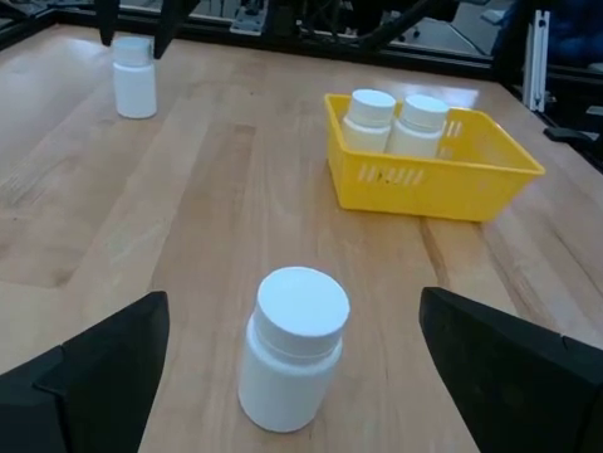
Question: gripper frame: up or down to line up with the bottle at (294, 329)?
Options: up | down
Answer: down

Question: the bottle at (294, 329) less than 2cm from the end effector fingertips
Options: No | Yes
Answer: No

